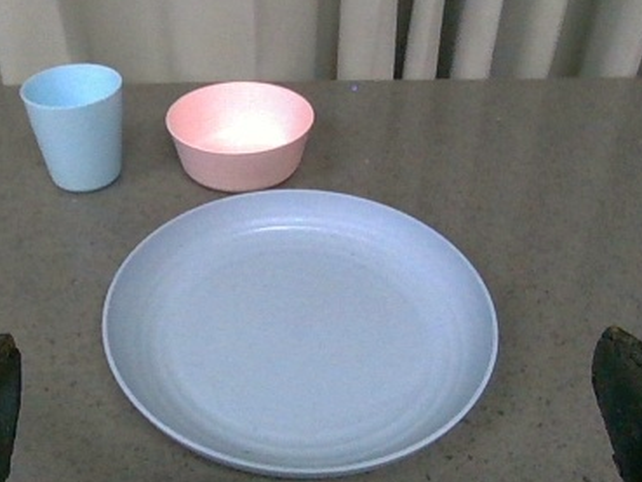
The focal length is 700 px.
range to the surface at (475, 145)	61.2 cm
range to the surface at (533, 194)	55.6 cm
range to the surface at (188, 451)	34.8 cm
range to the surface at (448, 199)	54.3 cm
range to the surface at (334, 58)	72.0 cm
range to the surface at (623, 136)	63.7 cm
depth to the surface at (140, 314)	40.0 cm
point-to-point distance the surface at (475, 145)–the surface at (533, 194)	7.9 cm
